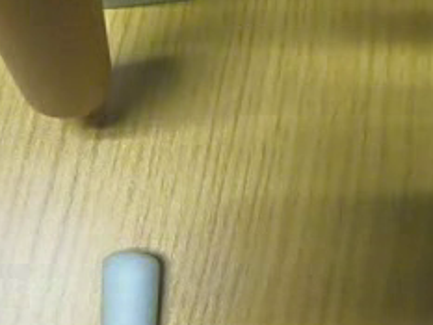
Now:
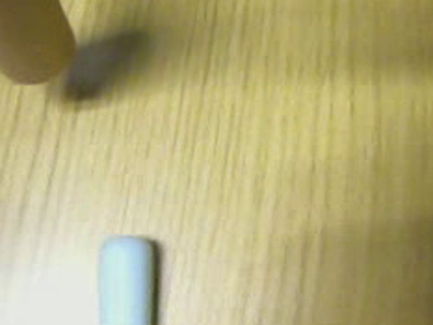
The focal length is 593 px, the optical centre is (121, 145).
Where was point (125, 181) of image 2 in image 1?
[141, 194]
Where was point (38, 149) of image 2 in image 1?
[55, 168]
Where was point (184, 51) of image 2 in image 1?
[218, 73]
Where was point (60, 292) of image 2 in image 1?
[75, 323]
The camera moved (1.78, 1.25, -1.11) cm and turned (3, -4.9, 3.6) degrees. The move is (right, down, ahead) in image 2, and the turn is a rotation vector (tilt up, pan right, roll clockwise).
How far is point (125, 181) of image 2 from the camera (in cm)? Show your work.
Same point in image 1: (141, 194)
Lens distortion: too large to triangulate
Depth ≈ 14.2 cm
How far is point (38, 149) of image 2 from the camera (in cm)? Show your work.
Same point in image 1: (55, 168)
Lens distortion: small
Corrected for the turn = (55, 168) rotated by (-3, 4.9, -3.6) degrees = (108, 201)
Disparity in x = 108 − 38 = 70 px
Pixels from centre = 108 − 121 = -13 px
Depth = (focal length × move right − pixels from centre × move ahead) / disparity = (593 × 1.78 − (-13) × (-1.11)) / 70 = (1055.54 − 14.43) / 70 = 1041.11 / 70 = 14.9 cm
